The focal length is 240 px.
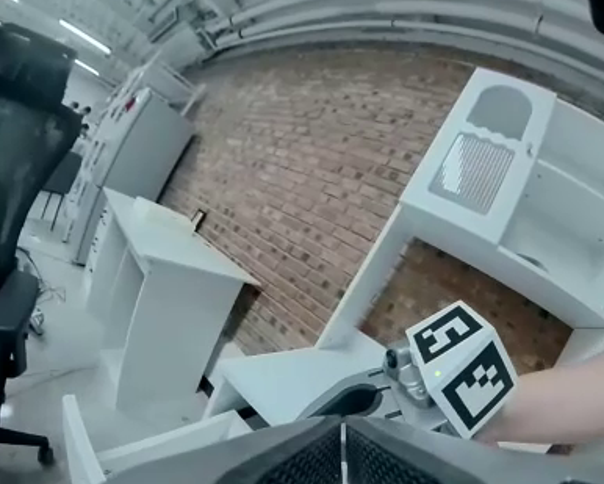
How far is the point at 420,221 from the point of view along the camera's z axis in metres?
0.695

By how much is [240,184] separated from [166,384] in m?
1.237

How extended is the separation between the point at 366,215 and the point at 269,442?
1053 mm

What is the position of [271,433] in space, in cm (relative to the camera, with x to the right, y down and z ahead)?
(-1.5, 7.4, 7.4)

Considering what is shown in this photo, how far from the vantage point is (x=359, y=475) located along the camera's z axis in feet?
0.224

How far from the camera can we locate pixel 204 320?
101.6cm

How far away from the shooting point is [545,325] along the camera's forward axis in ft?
1.763

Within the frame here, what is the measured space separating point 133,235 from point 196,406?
91.3cm

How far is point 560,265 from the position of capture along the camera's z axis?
20.86 inches

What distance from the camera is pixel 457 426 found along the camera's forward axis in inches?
4.20

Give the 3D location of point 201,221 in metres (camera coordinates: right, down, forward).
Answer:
(-0.717, -0.160, 1.699)

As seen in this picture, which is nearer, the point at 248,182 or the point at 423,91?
the point at 423,91

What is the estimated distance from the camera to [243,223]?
1452 millimetres

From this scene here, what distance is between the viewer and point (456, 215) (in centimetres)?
55.7

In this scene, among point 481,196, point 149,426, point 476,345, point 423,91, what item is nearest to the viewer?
point 476,345

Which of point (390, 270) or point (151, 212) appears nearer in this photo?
point (390, 270)

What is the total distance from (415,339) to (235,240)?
4.475 feet

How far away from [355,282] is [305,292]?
0.471 meters

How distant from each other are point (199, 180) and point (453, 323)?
204.6 centimetres

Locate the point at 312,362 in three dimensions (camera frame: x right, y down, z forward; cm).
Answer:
(1.9, 30.6, 55.2)

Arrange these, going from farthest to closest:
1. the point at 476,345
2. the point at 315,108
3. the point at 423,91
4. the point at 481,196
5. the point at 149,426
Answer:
the point at 315,108, the point at 423,91, the point at 149,426, the point at 481,196, the point at 476,345

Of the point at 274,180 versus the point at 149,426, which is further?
the point at 274,180

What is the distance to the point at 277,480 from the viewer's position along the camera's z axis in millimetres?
51
